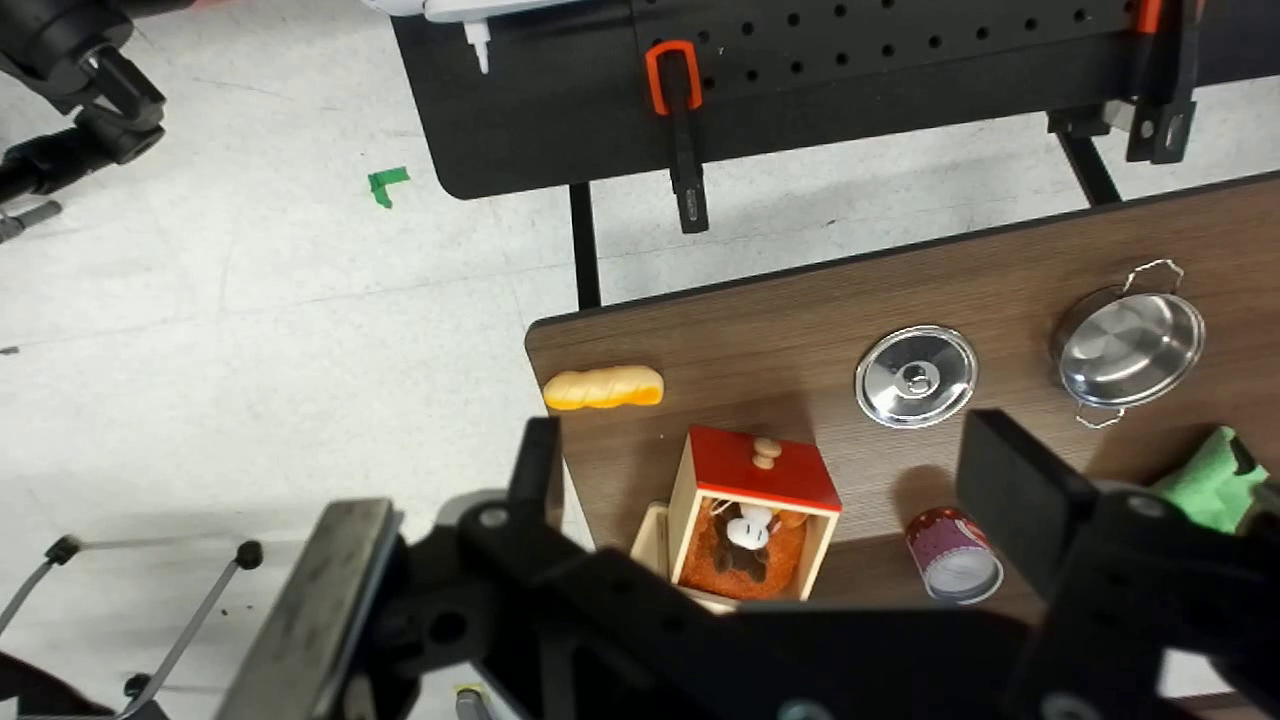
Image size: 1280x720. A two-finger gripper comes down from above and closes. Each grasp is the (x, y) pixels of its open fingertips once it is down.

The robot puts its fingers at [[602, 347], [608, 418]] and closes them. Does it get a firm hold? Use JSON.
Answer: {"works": true}

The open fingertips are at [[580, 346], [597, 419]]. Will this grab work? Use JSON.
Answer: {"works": true}

